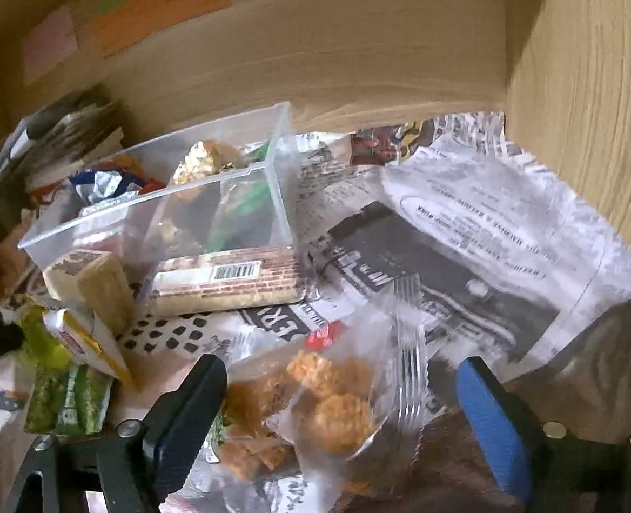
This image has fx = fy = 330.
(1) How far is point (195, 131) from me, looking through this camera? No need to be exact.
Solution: 32 cm
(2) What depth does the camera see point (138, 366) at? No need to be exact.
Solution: 18 cm
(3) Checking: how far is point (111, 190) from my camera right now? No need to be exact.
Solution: 29 cm
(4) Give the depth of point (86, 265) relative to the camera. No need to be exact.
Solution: 18 cm
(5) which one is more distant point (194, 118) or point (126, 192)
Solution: point (194, 118)
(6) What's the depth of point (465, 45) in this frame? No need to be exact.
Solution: 30 cm
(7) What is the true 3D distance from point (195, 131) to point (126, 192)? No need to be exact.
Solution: 10 cm
